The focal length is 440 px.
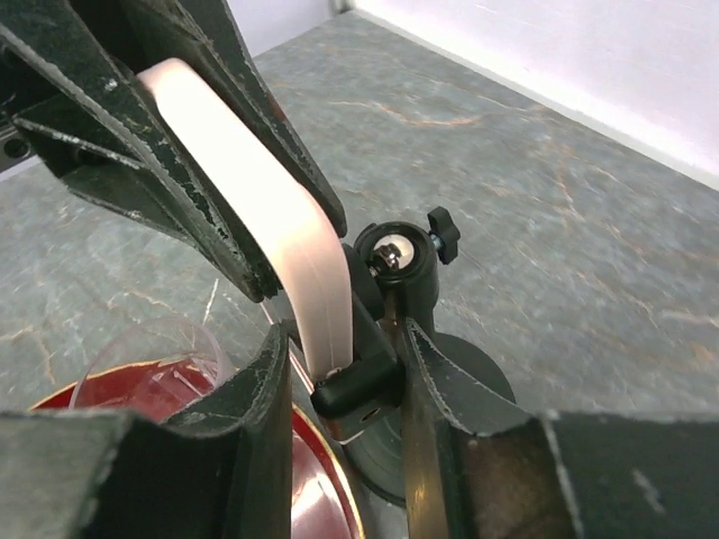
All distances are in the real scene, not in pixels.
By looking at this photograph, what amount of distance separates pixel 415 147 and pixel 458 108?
76 millimetres

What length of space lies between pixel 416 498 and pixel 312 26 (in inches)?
30.59

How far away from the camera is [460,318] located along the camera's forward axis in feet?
1.057

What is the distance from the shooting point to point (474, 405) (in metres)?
0.079

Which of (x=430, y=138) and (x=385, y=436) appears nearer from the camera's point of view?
(x=385, y=436)

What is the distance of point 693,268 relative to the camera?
313 mm

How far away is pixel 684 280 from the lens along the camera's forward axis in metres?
0.309

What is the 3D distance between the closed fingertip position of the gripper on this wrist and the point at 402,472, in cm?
14.4

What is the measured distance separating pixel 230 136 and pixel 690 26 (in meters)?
0.416

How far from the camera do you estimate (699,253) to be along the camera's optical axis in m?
0.320

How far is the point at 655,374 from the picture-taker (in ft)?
0.900

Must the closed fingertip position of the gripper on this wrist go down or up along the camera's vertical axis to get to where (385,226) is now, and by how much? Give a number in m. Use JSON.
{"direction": "up", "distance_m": 0.036}

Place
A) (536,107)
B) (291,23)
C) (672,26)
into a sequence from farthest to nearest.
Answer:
(291,23)
(536,107)
(672,26)

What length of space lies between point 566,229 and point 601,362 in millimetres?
116

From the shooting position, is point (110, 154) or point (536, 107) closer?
point (110, 154)

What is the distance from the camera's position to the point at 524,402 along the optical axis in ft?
0.914

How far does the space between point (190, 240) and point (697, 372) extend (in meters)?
0.308

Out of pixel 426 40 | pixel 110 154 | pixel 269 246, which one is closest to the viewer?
pixel 269 246

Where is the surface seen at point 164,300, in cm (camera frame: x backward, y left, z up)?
(-38.1, 16.8, -2.6)

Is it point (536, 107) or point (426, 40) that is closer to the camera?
point (536, 107)

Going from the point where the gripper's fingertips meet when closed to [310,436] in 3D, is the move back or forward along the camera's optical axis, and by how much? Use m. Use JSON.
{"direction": "forward", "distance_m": 0.119}

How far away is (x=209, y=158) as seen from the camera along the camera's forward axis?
0.274 ft

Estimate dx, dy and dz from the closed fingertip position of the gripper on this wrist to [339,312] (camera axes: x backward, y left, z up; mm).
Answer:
(57, 2, 12)

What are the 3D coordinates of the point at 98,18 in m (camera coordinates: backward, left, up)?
(-0.111, 0.066, 0.064)

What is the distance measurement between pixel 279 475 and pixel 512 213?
328 mm

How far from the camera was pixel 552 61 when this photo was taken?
457 mm

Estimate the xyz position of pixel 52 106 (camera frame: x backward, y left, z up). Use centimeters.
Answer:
(-11.1, 7.8, 4.2)
